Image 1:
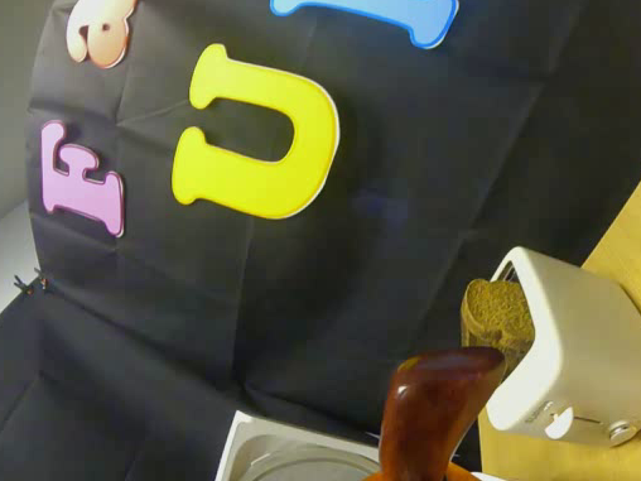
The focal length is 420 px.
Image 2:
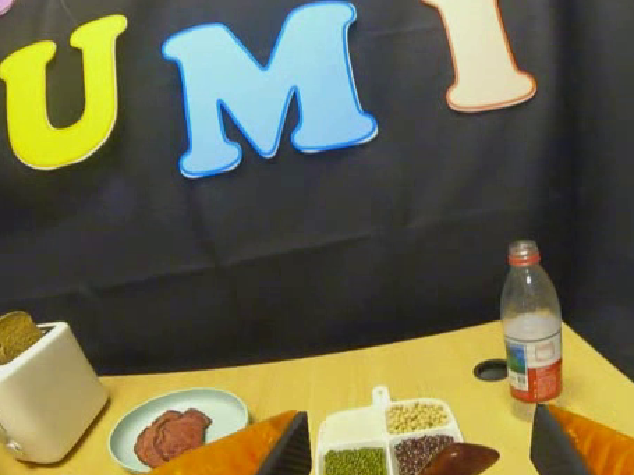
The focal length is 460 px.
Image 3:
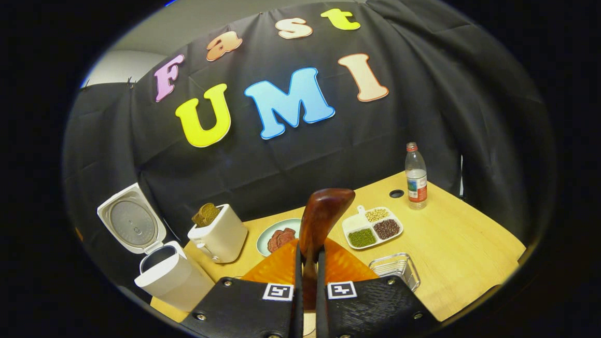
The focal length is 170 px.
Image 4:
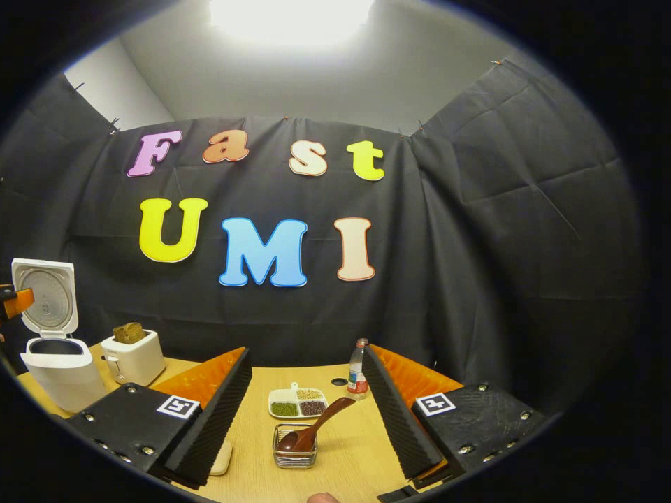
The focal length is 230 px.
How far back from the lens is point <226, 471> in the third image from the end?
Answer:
about 108mm
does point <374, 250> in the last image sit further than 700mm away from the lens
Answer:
yes
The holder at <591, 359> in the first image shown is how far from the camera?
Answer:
about 258mm
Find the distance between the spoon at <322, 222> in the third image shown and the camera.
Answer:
about 96mm
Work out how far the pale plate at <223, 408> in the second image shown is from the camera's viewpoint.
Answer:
about 568mm
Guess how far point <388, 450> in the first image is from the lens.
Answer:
about 92mm
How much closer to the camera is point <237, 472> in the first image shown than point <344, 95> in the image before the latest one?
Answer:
365mm
